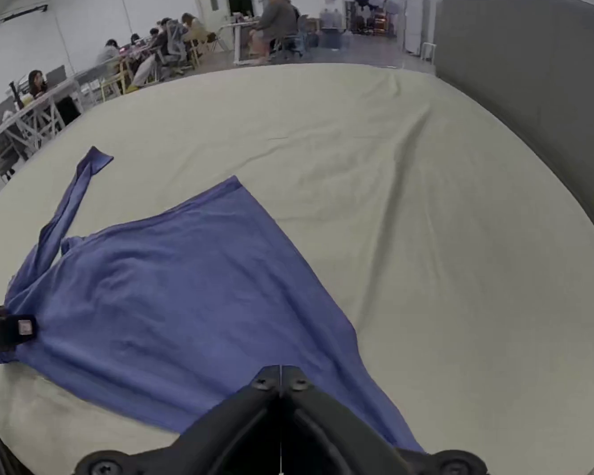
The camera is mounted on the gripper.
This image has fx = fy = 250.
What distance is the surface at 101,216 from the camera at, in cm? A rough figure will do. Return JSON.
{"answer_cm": 34}
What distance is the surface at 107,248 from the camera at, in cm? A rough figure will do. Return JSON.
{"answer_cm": 28}
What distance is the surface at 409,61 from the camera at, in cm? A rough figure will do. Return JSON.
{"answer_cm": 427}
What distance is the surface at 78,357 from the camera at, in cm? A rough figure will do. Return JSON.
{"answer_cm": 18}
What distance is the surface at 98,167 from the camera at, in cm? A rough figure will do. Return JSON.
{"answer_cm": 47}
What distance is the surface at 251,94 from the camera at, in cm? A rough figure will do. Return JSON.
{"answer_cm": 69}
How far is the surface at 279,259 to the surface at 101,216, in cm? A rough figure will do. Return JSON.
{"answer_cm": 33}
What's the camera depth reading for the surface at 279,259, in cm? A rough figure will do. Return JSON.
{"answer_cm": 26}
